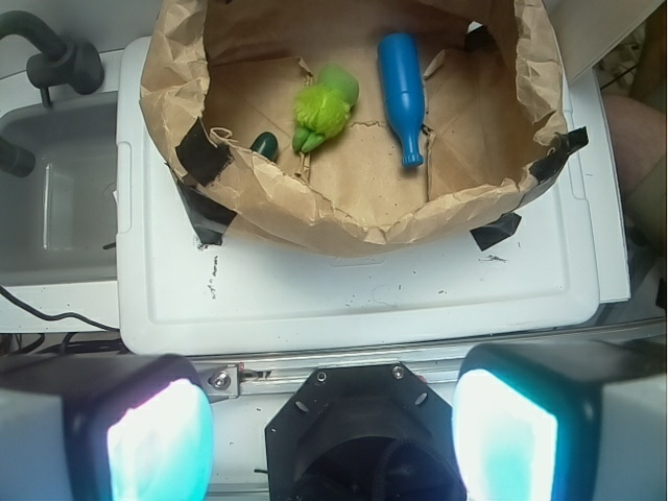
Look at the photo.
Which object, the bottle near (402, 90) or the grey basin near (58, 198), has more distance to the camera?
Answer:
the grey basin
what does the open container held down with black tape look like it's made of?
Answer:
Brown paper
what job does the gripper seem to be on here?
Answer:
It seems to be picking items out of, or placing them into, an open bag.
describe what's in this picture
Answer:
Looking down past a gripper at a taped brown paper bag on a white surface, with a blue bottle, a fuzzy green toy and a small dark green object inside, and a grey sink off to the left.
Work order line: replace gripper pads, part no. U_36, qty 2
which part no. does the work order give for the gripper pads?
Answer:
The part number for the gripper pads is U_36.
